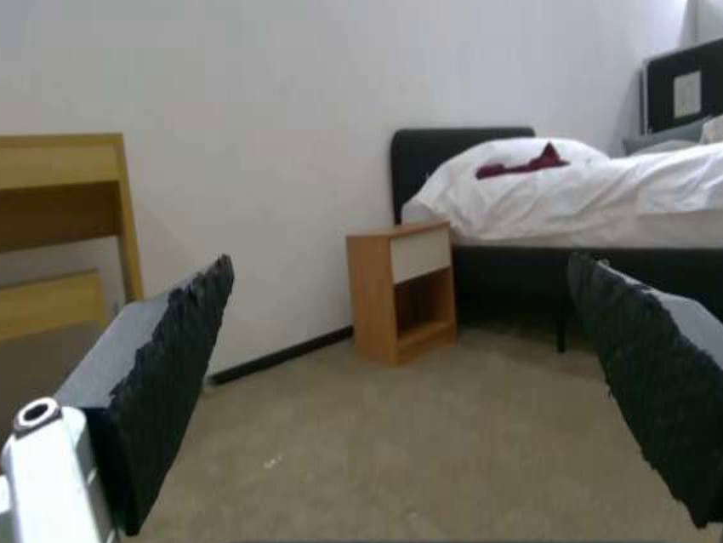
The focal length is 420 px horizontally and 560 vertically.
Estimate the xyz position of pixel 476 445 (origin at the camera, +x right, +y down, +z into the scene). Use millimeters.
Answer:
(339, 382, 1197)

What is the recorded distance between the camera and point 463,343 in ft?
6.461

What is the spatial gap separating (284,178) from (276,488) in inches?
48.01

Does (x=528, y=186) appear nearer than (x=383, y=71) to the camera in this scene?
Yes

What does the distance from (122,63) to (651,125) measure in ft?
15.245

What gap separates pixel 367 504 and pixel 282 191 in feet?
4.327

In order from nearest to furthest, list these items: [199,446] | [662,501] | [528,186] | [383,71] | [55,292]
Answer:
1. [662,501]
2. [55,292]
3. [199,446]
4. [528,186]
5. [383,71]

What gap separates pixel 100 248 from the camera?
1.629 metres

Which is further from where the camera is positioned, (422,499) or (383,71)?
(383,71)

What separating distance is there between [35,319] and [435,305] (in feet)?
5.171

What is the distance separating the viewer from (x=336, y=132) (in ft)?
7.244

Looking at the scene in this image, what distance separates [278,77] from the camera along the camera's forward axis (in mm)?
2014

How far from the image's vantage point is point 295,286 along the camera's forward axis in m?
2.104

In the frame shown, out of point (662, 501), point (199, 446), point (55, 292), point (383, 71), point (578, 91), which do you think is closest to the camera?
point (662, 501)

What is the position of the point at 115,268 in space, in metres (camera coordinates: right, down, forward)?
(-0.979, -0.009, 1.657)

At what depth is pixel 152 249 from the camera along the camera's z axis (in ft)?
5.673

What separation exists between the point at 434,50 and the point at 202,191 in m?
1.574

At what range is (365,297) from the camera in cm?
192.0

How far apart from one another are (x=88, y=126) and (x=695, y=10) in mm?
6302

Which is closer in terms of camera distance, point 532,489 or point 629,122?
point 532,489

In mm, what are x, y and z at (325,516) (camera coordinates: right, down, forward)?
(-87, 451, 1012)

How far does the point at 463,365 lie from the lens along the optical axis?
1.735m

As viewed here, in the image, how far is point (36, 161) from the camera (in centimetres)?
111.6
